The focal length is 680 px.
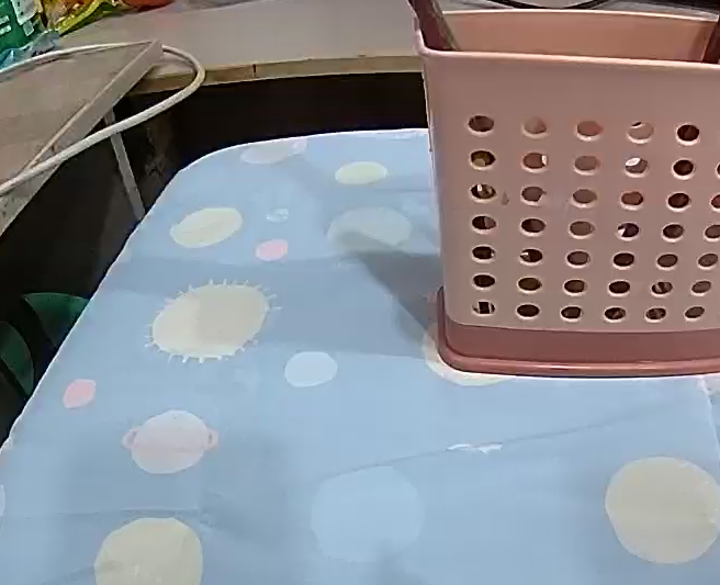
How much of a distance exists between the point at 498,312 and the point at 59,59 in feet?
1.602

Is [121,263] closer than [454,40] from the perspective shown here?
No

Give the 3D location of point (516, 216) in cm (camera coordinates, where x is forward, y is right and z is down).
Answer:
(25.2, 5.9, -3.0)

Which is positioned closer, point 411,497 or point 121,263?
point 411,497

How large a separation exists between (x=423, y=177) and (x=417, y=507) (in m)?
0.248

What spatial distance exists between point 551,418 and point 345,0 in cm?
54.7

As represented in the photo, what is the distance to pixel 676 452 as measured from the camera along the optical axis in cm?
25.2

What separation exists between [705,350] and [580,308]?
0.069 m

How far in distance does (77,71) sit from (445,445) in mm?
444

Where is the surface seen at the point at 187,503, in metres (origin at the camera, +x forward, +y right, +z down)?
(0.257, -0.070, 0.084)

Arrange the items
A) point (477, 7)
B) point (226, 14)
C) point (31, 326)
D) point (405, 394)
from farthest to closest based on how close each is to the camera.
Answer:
point (226, 14)
point (477, 7)
point (31, 326)
point (405, 394)

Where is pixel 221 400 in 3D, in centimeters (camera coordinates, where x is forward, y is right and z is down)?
(30.1, -6.3, 4.9)

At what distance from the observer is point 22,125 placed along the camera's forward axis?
0.439 m

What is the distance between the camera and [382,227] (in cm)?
39.5

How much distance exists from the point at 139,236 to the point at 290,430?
0.679ft

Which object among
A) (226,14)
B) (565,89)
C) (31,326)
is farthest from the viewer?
(226,14)

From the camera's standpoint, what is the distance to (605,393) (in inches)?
11.08

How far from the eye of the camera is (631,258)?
0.257 meters

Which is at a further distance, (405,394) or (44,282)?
(44,282)

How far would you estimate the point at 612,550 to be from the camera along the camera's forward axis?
22.3cm

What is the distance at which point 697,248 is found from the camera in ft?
0.815

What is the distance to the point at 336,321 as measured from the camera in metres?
0.335

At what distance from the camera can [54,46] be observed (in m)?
0.703
